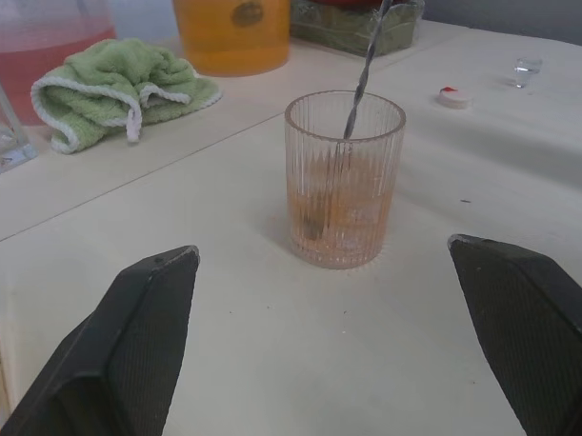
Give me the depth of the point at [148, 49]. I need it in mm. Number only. 401
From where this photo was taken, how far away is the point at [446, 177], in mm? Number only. 321
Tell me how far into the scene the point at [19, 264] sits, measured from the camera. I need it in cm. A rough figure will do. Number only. 26
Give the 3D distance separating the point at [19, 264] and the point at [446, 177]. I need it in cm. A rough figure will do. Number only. 33
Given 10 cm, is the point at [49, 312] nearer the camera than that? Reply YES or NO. NO.
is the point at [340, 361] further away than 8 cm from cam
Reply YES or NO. YES.
